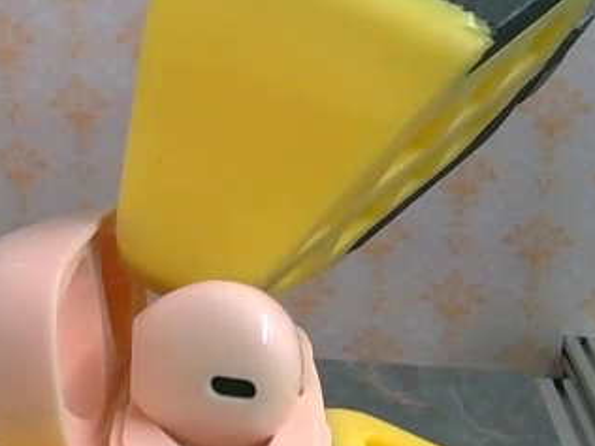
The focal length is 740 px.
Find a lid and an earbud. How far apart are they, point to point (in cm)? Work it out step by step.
Lid: pixel (40, 309), depth ≈ 6.1 cm
Earbud: pixel (215, 362), depth ≈ 6.3 cm
Offset across the image ≈ 1.5 cm
Depth offset = 6.3 − 6.1 = 0.2 cm
Straight-line distance = √(offset across the image² + depth offset²) = √(1.5² + 0.2²) = 1.5 cm
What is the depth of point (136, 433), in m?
0.063
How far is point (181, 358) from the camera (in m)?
0.063
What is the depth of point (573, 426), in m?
0.589
